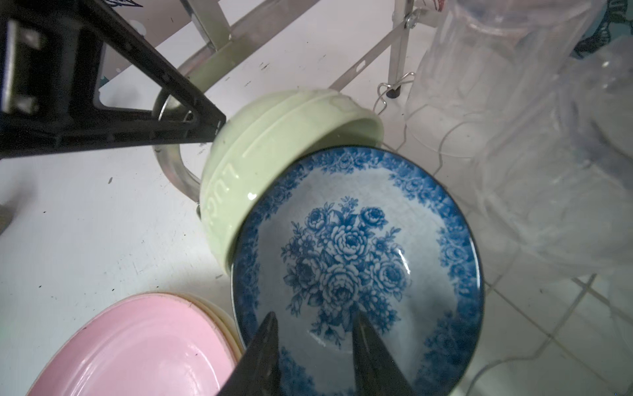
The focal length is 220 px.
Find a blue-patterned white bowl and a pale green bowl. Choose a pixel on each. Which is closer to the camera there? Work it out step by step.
Blue-patterned white bowl: at (354, 234), depth ≈ 13.4 cm
Pale green bowl: at (293, 122), depth ≈ 8.9 cm
Depths: 8.9 < 13.4
Closer to the camera: pale green bowl
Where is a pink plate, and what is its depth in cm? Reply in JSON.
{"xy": [152, 348], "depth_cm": 19.3}
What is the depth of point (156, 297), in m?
0.19
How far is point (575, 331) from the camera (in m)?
0.16
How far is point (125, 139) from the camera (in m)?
0.10
